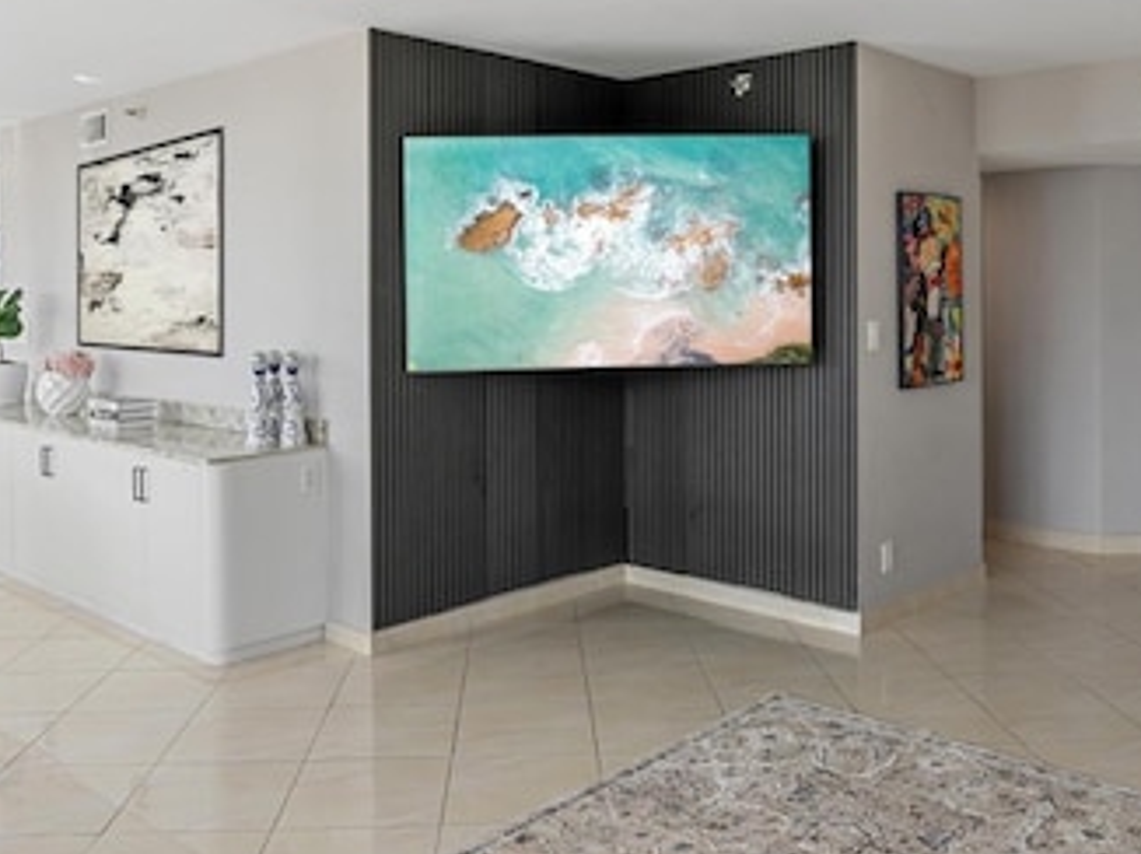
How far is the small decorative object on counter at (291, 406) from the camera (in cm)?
455.5
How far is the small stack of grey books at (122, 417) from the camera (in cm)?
514.5
